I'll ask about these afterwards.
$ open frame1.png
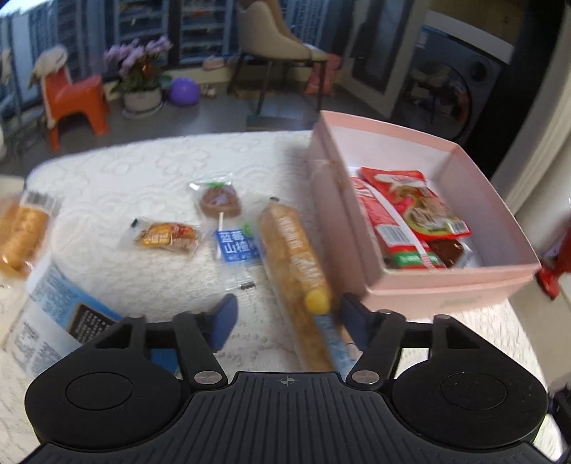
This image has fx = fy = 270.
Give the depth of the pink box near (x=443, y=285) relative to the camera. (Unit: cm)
From the lens, the pink box near (x=443, y=285) is about 14.4 cm away.
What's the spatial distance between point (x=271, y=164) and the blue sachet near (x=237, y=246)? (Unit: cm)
The actual distance between point (x=271, y=164) and the blue sachet near (x=237, y=246) is close to 12.0 cm.
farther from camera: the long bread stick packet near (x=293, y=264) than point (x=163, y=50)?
No.
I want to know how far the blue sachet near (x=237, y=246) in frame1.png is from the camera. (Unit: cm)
Along the camera's viewing axis, the blue sachet near (x=237, y=246) in frame1.png is 20.1 cm out.
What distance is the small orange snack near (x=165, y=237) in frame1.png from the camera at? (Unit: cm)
The z-distance from the camera to the small orange snack near (x=165, y=237) in frame1.png is 18.0 cm.
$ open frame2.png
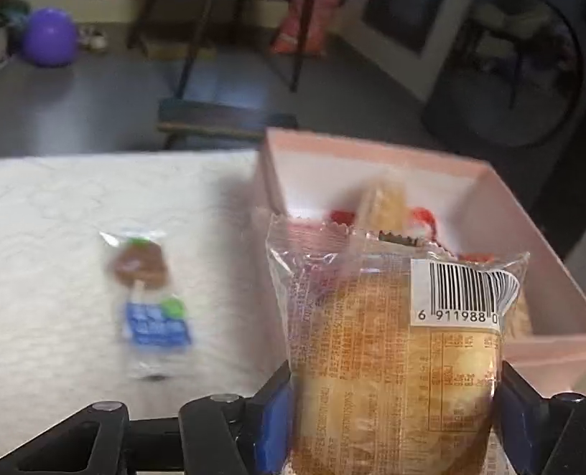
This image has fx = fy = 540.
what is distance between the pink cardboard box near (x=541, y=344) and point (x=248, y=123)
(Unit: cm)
The vector from the pink cardboard box near (x=541, y=344) to point (x=248, y=123) has a length of 99.5 cm.
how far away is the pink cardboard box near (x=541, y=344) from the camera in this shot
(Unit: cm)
The depth of the pink cardboard box near (x=541, y=344) is 26.8 cm.
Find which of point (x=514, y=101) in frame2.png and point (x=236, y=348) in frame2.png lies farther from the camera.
Of point (x=514, y=101) in frame2.png and point (x=236, y=348) in frame2.png, the one with the larger depth is point (x=514, y=101) in frame2.png.
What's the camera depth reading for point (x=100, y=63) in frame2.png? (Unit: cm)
The camera's distance to point (x=100, y=63) in frame2.png comes out to 172.3 cm.
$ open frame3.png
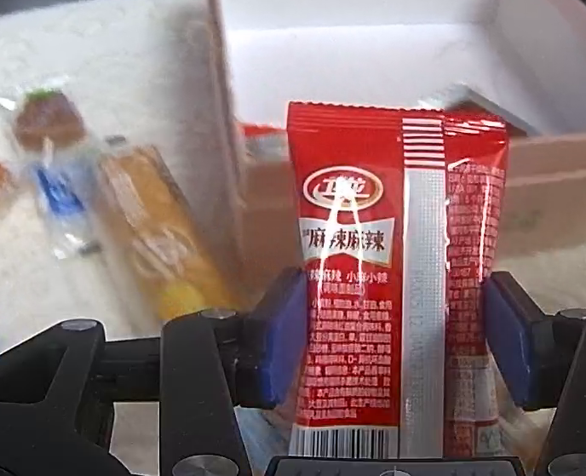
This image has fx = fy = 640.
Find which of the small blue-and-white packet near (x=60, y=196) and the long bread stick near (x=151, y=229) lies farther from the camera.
For the small blue-and-white packet near (x=60, y=196) versus the long bread stick near (x=151, y=229), the deeper object is the small blue-and-white packet.
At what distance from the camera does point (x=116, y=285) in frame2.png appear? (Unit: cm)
The camera's distance to point (x=116, y=285) in frame2.png comes out to 31.6 cm.
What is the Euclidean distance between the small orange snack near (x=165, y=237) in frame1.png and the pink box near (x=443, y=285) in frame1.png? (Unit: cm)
The 3D distance between the small orange snack near (x=165, y=237) in frame1.png and the pink box near (x=443, y=285) in frame1.png comes to 19.0 cm.
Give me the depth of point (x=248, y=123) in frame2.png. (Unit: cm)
The camera sees point (x=248, y=123) in frame2.png at a depth of 118.3 cm.
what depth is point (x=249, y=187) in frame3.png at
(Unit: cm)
Point (x=249, y=187) in frame3.png lies at roughly 20.9 cm from the camera.
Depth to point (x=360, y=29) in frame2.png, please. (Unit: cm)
The estimated depth of point (x=360, y=29) in frame2.png from the camera is 224.1 cm.
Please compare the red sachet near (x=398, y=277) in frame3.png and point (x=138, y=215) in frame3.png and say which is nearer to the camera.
Checking the red sachet near (x=398, y=277) in frame3.png against point (x=138, y=215) in frame3.png, the one with less depth is the red sachet near (x=398, y=277) in frame3.png.
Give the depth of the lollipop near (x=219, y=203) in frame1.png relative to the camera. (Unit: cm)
In camera coordinates, the lollipop near (x=219, y=203) in frame1.png has a depth of 22.1 cm.
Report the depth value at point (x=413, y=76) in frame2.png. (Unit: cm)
Point (x=413, y=76) in frame2.png appears at a camera distance of 200.4 cm.
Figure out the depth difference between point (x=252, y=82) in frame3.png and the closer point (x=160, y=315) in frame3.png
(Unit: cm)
The offset in depth of point (x=252, y=82) in frame3.png relative to point (x=160, y=315) in frame3.png is 12.9 cm.
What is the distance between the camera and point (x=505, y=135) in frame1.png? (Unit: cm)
In camera coordinates, point (x=505, y=135) in frame1.png has a depth of 90.8 cm.
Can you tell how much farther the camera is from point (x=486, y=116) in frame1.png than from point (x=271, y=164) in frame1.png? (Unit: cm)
The range offset of point (x=486, y=116) in frame1.png beyond point (x=271, y=164) in frame1.png is 68.7 cm.
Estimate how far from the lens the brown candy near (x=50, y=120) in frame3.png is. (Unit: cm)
The camera sees the brown candy near (x=50, y=120) in frame3.png at a depth of 30.0 cm.
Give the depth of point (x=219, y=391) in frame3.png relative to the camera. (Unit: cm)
Point (x=219, y=391) in frame3.png is at a depth of 8.3 cm.
